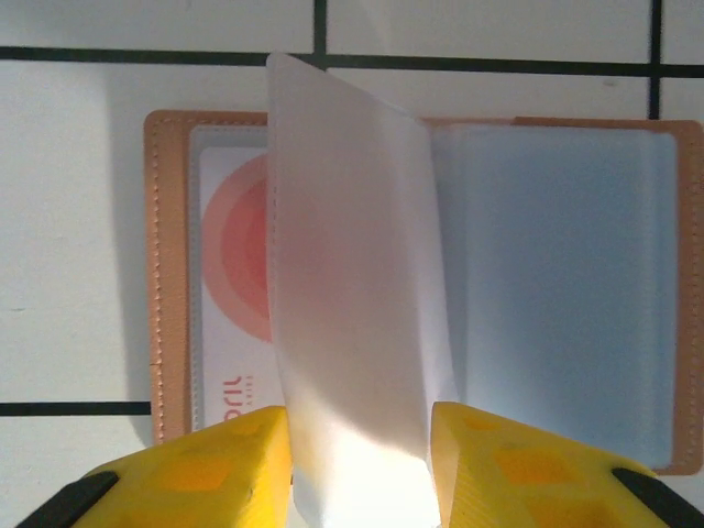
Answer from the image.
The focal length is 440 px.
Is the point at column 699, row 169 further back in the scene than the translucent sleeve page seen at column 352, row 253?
Yes.
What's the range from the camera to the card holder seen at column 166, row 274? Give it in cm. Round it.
12cm.
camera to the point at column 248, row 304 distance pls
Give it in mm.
118mm.
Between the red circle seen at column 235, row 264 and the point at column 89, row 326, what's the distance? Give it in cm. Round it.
5cm.
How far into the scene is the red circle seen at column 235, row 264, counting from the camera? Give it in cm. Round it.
12cm.
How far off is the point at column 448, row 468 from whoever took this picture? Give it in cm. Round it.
8cm.
